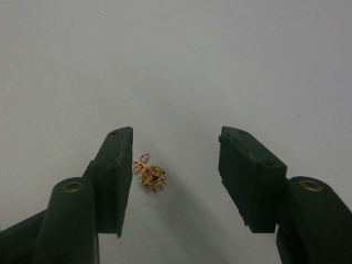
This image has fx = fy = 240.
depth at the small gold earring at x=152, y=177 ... 13.6 centimetres.
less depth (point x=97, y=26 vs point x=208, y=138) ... Point x=208, y=138.
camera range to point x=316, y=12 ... 21.6 centimetres.
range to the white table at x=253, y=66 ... 18.3 centimetres.
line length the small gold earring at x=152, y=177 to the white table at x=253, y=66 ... 11.3 centimetres.
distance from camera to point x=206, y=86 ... 17.0 centimetres.
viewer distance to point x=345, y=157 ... 15.8 centimetres.
